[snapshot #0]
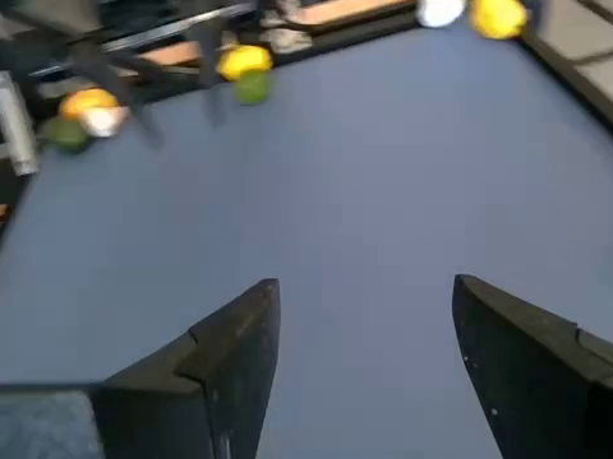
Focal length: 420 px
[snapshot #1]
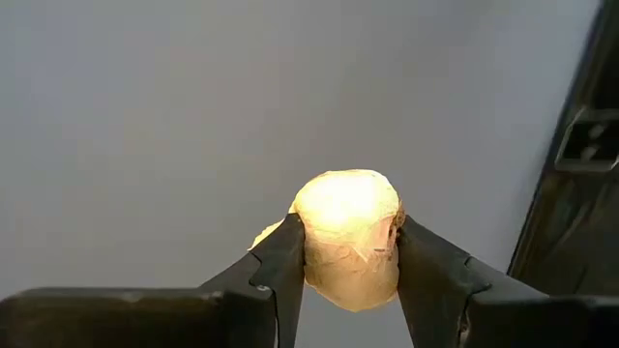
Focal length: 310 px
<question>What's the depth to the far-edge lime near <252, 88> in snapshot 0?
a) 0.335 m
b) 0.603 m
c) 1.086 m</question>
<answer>b)</answer>
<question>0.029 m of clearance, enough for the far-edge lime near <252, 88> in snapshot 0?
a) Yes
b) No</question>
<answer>b)</answer>
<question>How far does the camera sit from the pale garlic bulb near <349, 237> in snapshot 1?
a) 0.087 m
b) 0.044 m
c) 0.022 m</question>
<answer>a)</answer>
